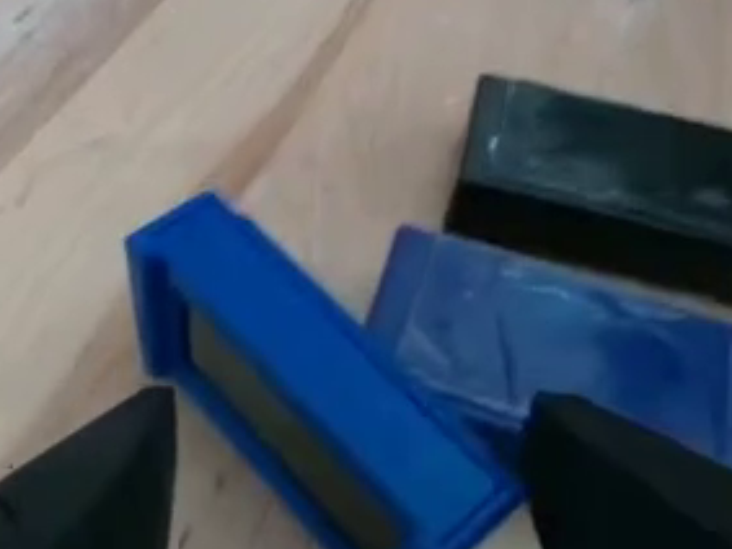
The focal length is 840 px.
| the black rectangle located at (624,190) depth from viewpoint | 16.0 centimetres |
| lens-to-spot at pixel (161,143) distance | 17.4 centimetres |
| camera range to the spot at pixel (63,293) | 14.7 centimetres |
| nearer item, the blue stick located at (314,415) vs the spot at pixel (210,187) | the blue stick located at (314,415) |
